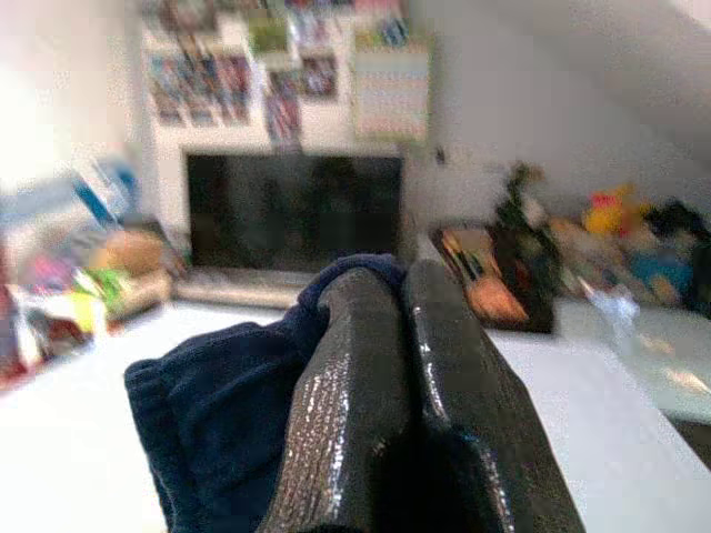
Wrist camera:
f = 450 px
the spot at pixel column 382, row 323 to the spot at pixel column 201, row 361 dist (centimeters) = 6
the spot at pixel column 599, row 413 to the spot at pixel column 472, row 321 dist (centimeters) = 54
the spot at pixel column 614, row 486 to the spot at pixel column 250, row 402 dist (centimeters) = 43
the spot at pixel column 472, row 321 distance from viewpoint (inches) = 3
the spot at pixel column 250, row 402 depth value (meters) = 0.11
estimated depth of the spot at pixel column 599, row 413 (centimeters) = 52
